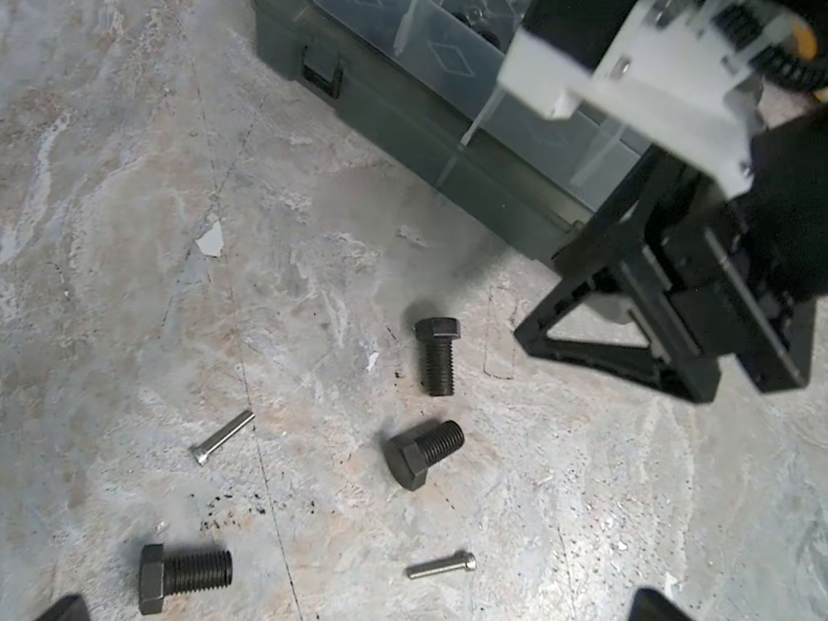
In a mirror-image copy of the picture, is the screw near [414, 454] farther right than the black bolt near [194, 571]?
No.
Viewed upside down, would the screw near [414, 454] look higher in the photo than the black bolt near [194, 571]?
No.
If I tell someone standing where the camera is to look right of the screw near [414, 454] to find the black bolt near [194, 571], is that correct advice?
No.
